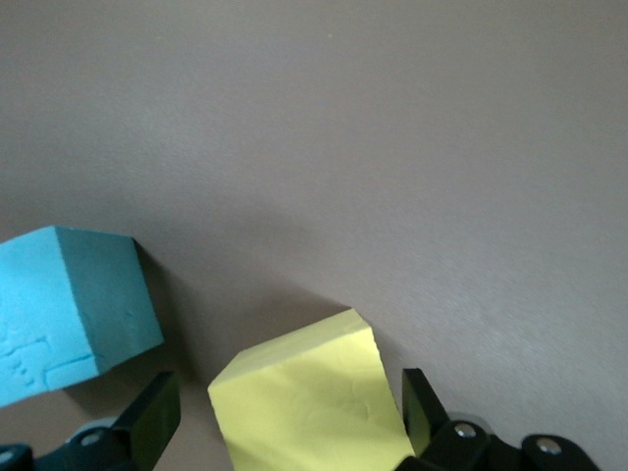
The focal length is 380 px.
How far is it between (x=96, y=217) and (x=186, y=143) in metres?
0.062

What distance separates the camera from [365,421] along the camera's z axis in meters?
0.135

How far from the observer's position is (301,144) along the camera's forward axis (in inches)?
7.96

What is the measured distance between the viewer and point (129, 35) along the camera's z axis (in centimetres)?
20.8

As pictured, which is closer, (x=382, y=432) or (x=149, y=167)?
(x=382, y=432)

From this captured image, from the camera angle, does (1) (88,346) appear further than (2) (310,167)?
No

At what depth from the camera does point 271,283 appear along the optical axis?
0.198 metres

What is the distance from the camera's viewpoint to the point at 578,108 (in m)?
0.201

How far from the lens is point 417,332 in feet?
0.638

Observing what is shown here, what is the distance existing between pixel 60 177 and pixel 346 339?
177 mm

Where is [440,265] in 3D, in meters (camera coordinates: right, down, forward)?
(0.064, 0.015, 0.197)

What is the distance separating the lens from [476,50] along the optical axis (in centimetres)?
20.4

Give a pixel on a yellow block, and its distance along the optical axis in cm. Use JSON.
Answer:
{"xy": [309, 406], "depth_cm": 13.6}

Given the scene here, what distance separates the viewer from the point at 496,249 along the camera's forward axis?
0.197 m

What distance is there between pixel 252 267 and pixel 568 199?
170mm

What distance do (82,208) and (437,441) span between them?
200 mm

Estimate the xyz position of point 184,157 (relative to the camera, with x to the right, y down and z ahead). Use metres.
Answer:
(-0.070, -0.043, 0.203)
